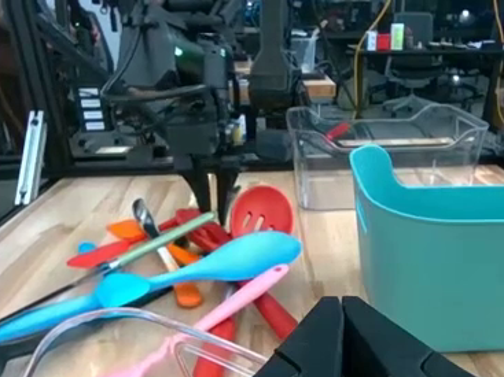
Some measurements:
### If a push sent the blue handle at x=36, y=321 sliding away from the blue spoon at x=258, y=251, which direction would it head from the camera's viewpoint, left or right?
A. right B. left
B

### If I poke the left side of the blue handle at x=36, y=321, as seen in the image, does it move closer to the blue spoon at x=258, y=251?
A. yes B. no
A

